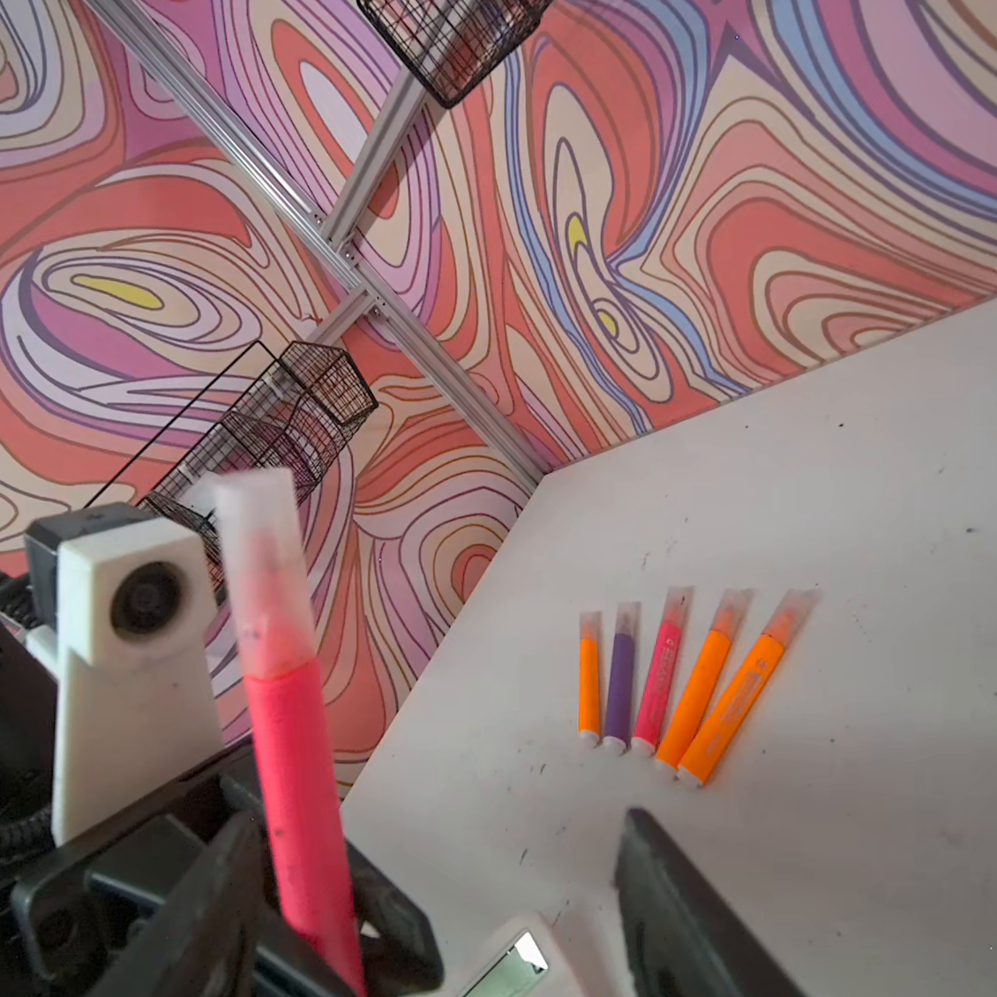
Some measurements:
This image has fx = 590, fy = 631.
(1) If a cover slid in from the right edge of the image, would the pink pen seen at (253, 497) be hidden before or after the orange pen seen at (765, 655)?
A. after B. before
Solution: A
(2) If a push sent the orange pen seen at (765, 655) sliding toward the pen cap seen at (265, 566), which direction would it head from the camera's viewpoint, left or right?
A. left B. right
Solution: A
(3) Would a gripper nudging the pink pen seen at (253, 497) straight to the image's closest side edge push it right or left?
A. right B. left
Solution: B
